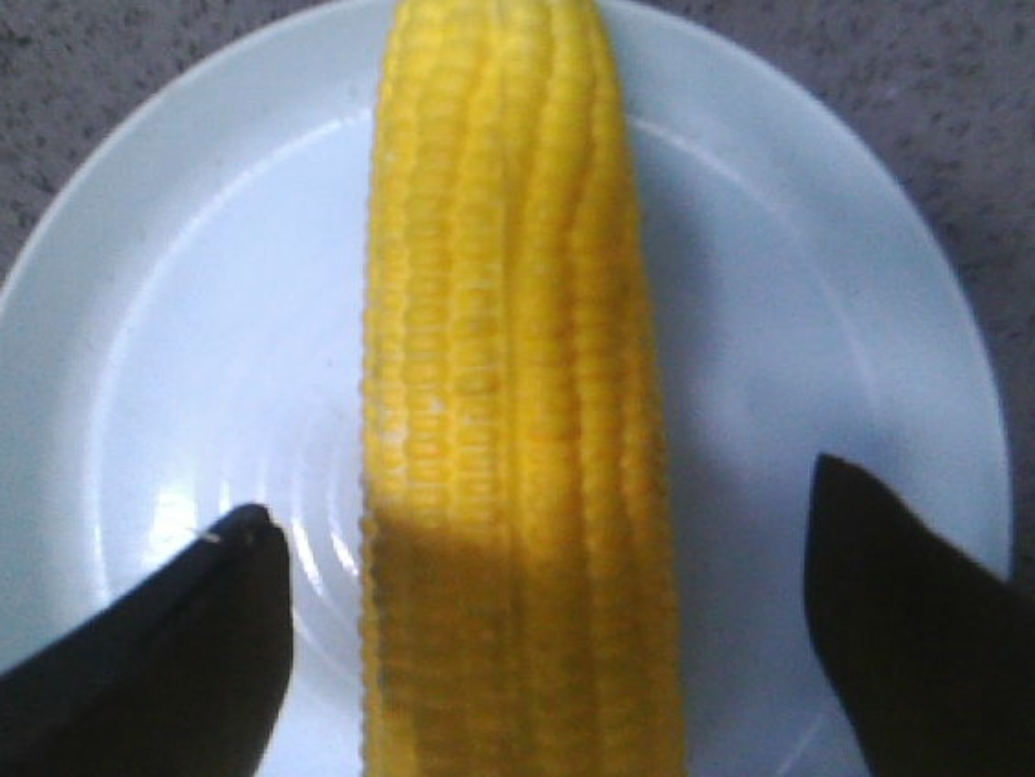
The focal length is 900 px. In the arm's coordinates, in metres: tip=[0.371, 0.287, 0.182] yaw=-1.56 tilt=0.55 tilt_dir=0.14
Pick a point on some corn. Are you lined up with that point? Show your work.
Corn: at (508, 356)
Spot straight below the gripper: (563, 559)
Gap right in the picture ≈ -0.007 m
Gap up in the picture ≈ 0.027 m
Picture right, in the arm's axes = (cos(yaw), sin(yaw)) = (cos(-1.56), sin(-1.56)) = (0.011, -1.000)
Picture up, in the arm's axes = (-sin(yaw), cos(yaw)) = (1.000, 0.011)
Move = gap right * picture right + gap up * picture up = -0.007 * (0.011, -1.000) + 0.027 * (1.000, 0.011) = (0.027, 0.007) m
New position = tip + move = (0.371, 0.287) + (0.027, 0.007) = (0.398, 0.294) m
Length of the move = sqrt(0.027^2 + 0.007^2) = 0.028 m
Lined up (within 0.02 m)? 0.028 >= 0.02, so no
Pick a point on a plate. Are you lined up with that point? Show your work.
Plate: at (195, 317)
Spot straight below the gripper: (563, 559)
Gap right in the picture ≈ -0.075 m
Gap up in the picture ≈ 0.043 m
Picture right, in the arm's axes = (cos(yaw), sin(yaw)) = (cos(-1.56), sin(-1.56)) = (0.011, -1.000)
Picture up, in the arm's axes = (-sin(yaw), cos(yaw)) = (1.000, 0.011)
Move = gap right * picture right + gap up * picture up = -0.075 * (0.011, -1.000) + 0.043 * (1.000, 0.011) = (0.042, 0.075) m
New position = tip + move = (0.371, 0.287) + (0.042, 0.075) = (0.413, 0.362) m
Length of the move = sqrt(0.042^2 + 0.075^2) = 0.086 m
Lined up (within 0.02 m)? 0.086 >= 0.02, so no
